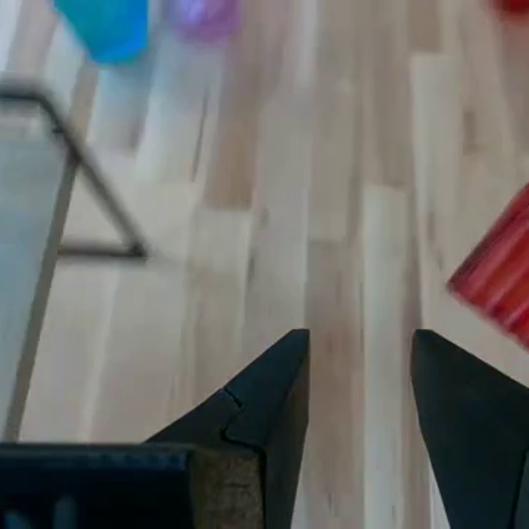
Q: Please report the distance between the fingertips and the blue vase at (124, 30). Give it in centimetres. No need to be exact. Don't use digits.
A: thirty-seven centimetres
